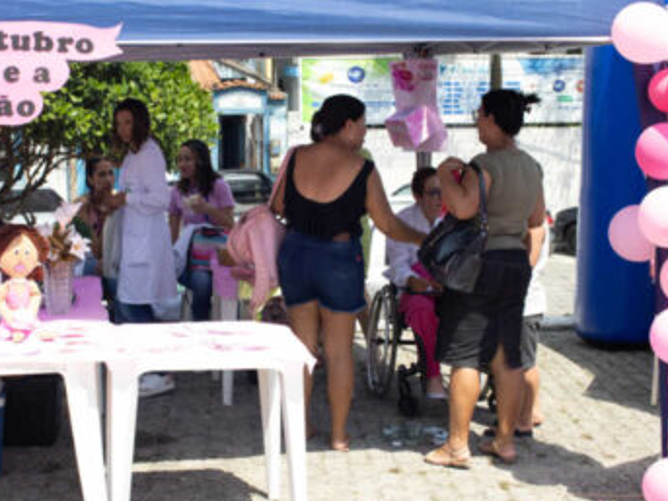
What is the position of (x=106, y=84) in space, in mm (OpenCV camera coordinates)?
(-2326, -1692, 10324)

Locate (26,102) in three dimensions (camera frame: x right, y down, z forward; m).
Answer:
(-1.21, -0.58, 3.95)

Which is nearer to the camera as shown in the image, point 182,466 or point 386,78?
point 182,466

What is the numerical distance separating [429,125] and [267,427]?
8.28ft

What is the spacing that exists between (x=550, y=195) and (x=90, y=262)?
48.9ft

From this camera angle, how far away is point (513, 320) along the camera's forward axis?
5.00 meters

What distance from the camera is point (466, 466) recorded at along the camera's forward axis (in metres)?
5.09

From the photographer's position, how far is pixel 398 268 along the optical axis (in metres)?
6.16

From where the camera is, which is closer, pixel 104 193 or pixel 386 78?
pixel 104 193

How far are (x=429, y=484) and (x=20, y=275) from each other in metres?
2.13

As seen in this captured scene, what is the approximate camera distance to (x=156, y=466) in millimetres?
5025

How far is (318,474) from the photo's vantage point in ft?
16.3

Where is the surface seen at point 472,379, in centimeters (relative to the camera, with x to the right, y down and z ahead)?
(66, 62, 497)

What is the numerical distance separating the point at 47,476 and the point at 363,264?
1865 mm

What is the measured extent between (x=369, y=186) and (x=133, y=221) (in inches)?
66.5

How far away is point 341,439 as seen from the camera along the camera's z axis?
5348mm

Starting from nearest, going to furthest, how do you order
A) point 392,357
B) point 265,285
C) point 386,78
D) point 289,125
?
point 265,285 → point 392,357 → point 386,78 → point 289,125

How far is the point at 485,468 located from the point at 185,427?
169 centimetres

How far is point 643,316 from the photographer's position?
7.61 meters

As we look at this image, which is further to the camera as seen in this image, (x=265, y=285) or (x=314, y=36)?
(x=265, y=285)

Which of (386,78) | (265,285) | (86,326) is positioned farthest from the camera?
(386,78)

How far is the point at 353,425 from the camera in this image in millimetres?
5826

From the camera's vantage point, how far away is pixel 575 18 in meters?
4.80
